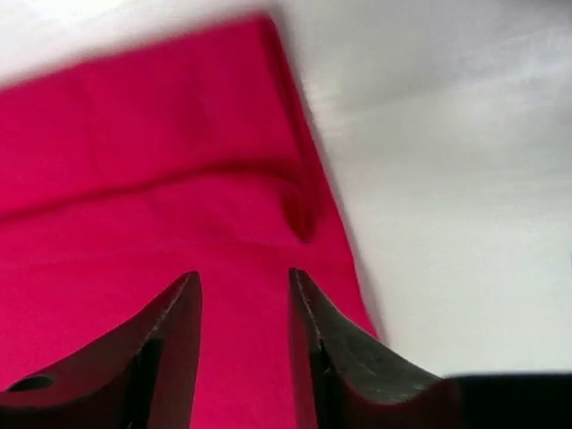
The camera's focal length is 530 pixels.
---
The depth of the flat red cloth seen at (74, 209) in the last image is 22.4 cm.
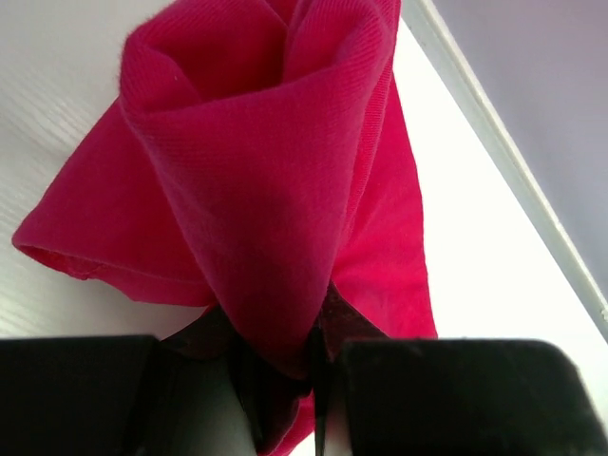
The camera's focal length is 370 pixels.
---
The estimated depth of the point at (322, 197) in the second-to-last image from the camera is 20.3 cm.
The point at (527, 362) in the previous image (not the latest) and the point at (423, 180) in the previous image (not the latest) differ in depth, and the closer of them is the point at (423, 180) in the previous image (not the latest).
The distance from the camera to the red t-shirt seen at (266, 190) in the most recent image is 7.1 cm.
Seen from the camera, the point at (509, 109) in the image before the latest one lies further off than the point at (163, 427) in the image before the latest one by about 8.0 cm.
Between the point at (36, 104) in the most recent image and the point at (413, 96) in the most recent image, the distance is 21.2 cm.
